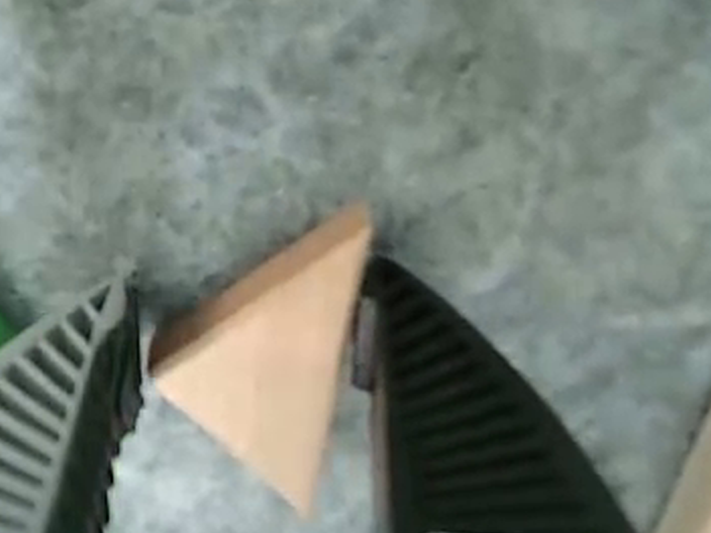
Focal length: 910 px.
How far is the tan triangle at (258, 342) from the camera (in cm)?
11.7
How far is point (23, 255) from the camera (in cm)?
11.6
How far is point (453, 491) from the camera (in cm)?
8.6
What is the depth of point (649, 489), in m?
0.144
